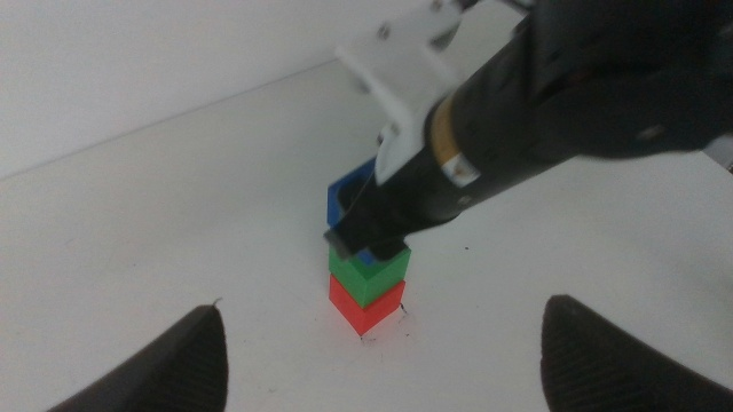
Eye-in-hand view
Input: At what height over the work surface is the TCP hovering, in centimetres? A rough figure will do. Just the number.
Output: 35
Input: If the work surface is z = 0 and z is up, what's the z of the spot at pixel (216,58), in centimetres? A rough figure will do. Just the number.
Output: 6
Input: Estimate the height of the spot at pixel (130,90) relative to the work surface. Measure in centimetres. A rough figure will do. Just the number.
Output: 5
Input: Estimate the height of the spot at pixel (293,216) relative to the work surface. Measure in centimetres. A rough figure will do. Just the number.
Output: 0
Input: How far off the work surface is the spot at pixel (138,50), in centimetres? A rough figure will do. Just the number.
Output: 10
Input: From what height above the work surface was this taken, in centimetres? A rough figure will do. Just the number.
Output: 47
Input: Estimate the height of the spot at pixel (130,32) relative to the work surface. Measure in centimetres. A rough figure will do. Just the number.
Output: 12
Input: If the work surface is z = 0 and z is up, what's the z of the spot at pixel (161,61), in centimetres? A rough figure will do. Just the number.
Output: 8
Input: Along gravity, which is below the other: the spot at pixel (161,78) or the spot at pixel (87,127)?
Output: spot at pixel (87,127)
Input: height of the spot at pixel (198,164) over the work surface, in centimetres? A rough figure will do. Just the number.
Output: 0
